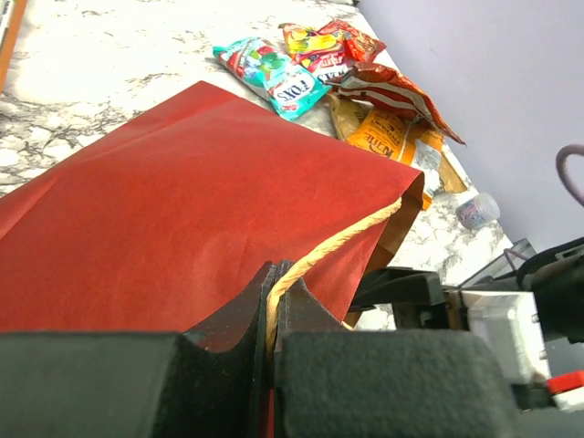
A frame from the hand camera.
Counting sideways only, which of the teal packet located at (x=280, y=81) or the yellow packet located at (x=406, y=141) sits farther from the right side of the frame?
the teal packet
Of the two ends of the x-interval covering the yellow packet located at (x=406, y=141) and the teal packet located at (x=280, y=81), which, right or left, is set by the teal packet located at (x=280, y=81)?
left
